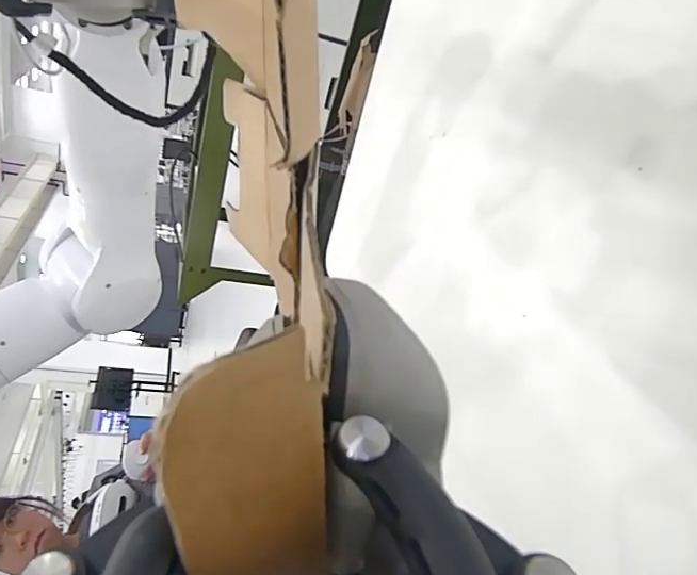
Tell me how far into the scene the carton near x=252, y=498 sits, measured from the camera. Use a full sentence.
The estimated depth of the carton near x=252, y=498 from the camera is 83 mm.
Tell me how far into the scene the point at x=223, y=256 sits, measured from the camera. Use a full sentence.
The estimated depth of the point at x=223, y=256 from the camera is 1028 mm.
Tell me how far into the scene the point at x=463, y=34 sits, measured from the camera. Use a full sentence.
The estimated depth of the point at x=463, y=34 from the camera is 459 mm.
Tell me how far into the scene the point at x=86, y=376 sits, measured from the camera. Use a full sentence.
The estimated depth of the point at x=86, y=376 from the camera is 5687 mm.
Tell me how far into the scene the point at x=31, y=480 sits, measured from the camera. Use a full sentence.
The estimated depth of the point at x=31, y=480 from the camera is 4980 mm.
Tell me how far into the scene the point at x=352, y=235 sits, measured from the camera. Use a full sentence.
The estimated depth of the point at x=352, y=235 from the camera is 685 mm.
